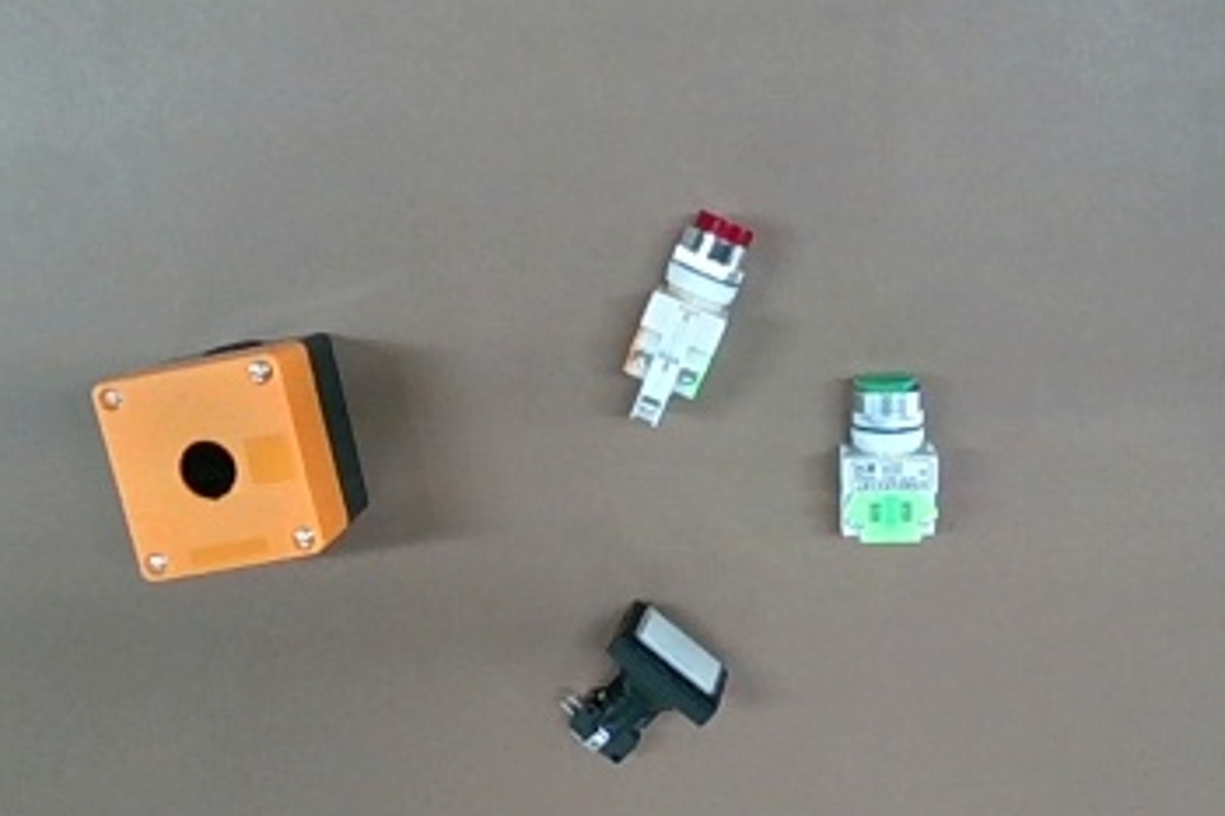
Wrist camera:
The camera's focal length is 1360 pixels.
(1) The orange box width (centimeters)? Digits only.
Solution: 8.9
